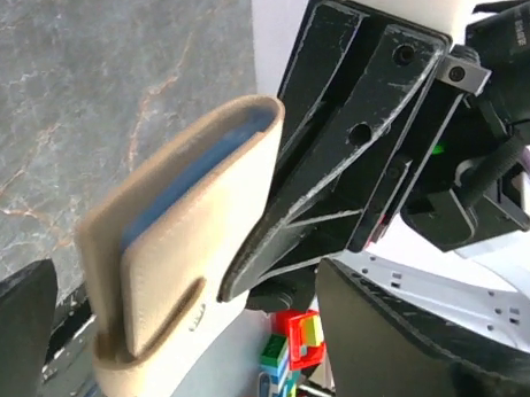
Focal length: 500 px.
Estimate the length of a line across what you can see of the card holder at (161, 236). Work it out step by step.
Real size ≈ 8.7 cm
Edge pixels: (93, 352), (283, 114)
Size in pixels = √((283 − 93)² + (352 − 114)²) = 305 px
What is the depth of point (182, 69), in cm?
50.4
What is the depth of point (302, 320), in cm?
91.5
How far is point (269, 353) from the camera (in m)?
0.855
